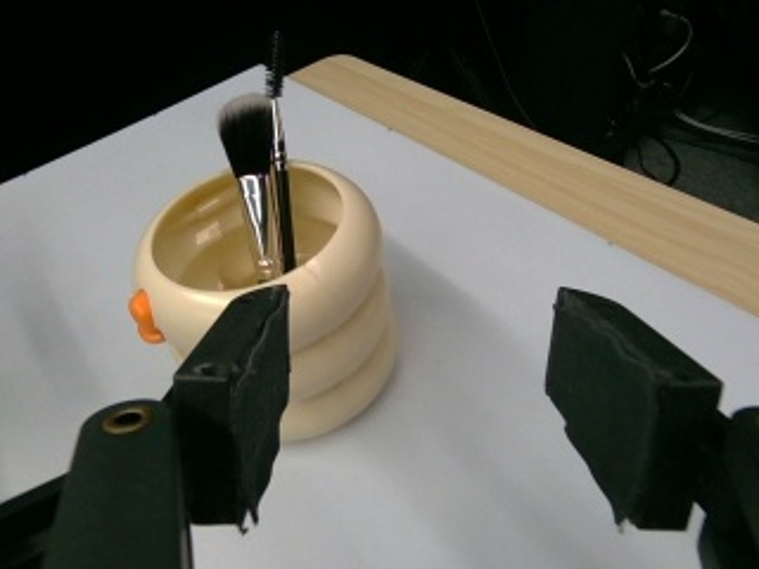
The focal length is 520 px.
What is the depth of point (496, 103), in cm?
138.2
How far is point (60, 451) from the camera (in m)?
0.26
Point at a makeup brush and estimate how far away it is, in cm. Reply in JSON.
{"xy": [245, 112], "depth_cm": 21.1}
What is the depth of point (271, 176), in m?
0.22
